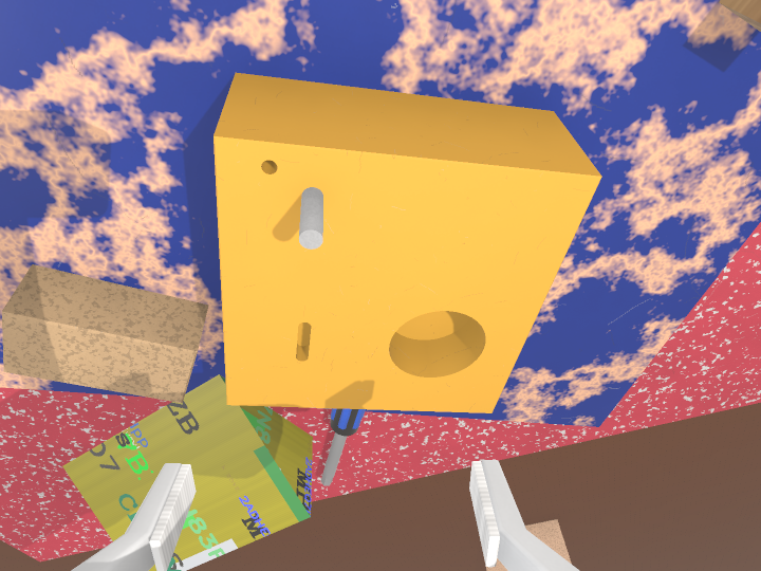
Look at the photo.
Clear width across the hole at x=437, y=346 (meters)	0.039
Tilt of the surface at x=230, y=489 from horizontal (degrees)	33
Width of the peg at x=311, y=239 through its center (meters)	0.007
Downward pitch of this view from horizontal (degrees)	49
